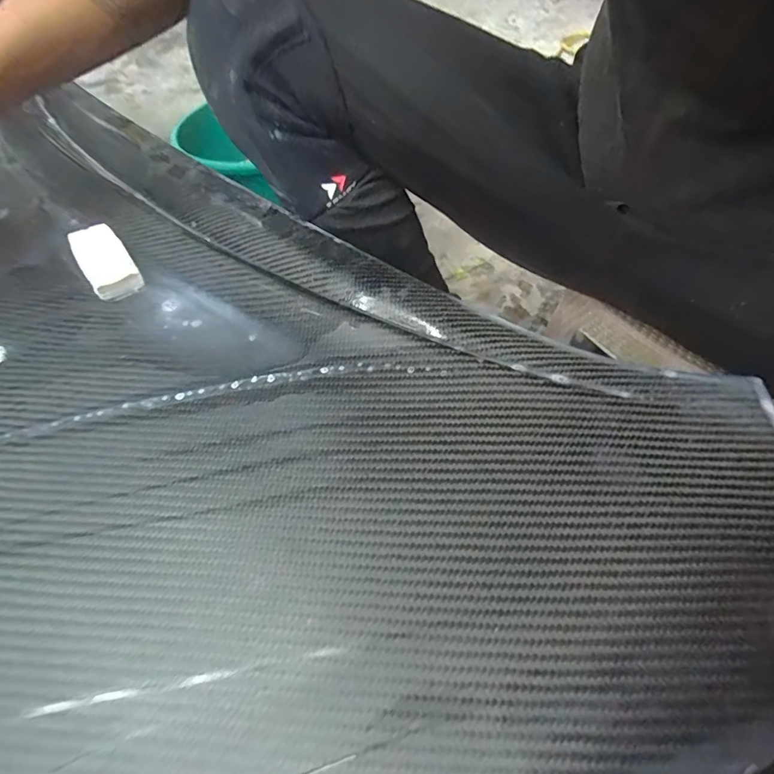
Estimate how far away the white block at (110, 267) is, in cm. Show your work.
Edges: (85, 228), (126, 297)
Physical size ≈ 6.3 cm
Apparent size = √((126 − 85)² + (297 − 228)²) = 80 px
Focal length ≈ 470 px
Distance from the camera = focal length × physical size ÷ apparent size = 470 × 6.3 ÷ 80 = 37.0 cm
